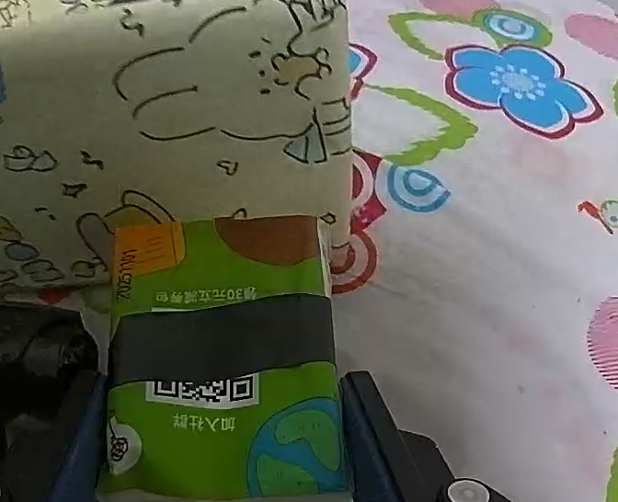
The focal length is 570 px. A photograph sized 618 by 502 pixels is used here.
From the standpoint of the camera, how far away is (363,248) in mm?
194

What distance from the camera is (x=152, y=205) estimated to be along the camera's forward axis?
0.153 m

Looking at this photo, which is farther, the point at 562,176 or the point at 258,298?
the point at 562,176

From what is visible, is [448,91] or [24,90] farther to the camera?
[448,91]

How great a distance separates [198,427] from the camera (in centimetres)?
10.4

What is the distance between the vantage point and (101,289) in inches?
7.06

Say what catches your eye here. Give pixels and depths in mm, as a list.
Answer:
- green tissue pack [228, 376]: 111 mm
- flower-print bed [548, 256]: 188 mm

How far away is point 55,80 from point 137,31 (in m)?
0.024

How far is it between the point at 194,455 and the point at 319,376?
29 mm

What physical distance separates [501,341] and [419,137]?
0.329ft

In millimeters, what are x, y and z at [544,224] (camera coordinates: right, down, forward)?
(88, -9, 198)

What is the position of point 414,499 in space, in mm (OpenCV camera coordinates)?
(17, 37, 79)

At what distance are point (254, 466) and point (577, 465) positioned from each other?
96 millimetres

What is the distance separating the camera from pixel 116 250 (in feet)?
0.432

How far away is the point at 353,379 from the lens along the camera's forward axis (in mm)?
113

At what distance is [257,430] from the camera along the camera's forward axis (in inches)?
4.11

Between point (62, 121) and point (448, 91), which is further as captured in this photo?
point (448, 91)

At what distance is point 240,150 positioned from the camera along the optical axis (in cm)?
14.2
